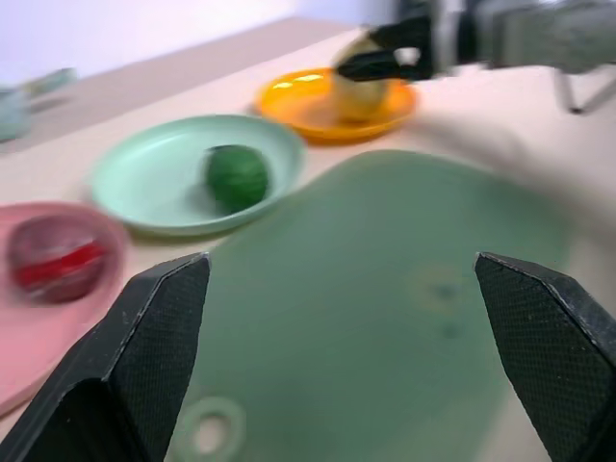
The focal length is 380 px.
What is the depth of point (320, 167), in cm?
37.4
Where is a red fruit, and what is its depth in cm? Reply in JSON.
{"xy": [56, 252], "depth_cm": 23.9}
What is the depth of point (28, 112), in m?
0.495
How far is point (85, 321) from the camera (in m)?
0.235
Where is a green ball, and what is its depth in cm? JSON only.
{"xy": [236, 168], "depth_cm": 30.6}
